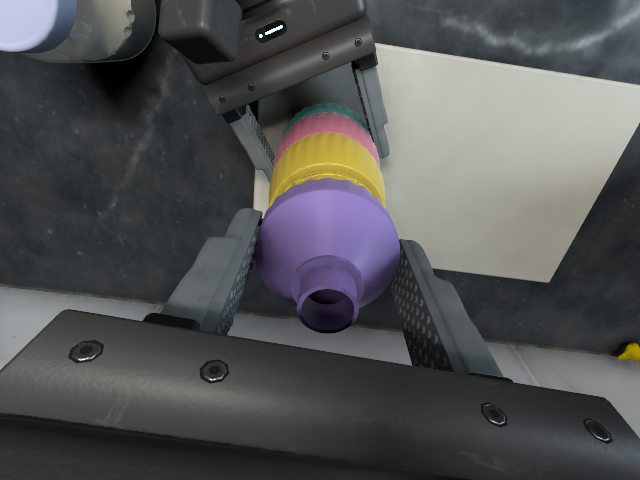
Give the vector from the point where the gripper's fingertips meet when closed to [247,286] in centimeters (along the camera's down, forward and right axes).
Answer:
(5.2, 23.6, -8.7)

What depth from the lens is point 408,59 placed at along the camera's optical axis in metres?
0.269

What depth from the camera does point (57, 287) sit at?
0.394 metres

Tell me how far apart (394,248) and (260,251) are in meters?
0.055

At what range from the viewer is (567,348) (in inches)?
16.86

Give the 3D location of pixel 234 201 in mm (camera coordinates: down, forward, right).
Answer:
(-39, 339, -86)

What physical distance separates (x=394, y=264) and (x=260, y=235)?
57mm

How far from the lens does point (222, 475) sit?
0.043 m

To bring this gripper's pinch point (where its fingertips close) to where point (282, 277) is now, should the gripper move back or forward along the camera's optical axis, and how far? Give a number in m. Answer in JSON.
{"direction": "back", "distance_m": 0.023}

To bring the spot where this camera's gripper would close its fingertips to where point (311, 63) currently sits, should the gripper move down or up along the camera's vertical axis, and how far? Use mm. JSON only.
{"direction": "up", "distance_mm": 111}

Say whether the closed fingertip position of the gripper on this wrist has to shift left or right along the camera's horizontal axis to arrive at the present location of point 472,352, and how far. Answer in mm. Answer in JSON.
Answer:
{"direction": "right", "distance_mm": 39}

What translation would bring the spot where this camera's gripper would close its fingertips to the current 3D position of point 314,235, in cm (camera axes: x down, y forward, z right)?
(-0.3, -3.0, -0.5)

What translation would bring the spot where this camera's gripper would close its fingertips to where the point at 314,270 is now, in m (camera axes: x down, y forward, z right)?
(0.009, -0.034, -0.005)

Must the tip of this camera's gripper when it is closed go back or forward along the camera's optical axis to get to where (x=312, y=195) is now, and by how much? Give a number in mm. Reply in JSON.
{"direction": "back", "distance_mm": 24}

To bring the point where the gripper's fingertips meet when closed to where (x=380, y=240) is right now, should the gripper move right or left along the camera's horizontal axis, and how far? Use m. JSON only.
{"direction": "right", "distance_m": 0.020}

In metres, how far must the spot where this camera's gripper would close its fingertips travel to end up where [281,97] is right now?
0.183

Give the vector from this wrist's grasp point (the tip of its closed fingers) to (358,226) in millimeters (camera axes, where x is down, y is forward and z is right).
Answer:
(-7, -27, 11)

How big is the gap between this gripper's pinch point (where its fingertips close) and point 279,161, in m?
0.070

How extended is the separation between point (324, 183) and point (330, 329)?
57 millimetres

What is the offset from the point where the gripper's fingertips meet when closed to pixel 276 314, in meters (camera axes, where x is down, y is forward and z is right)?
(0.089, 0.256, -0.056)
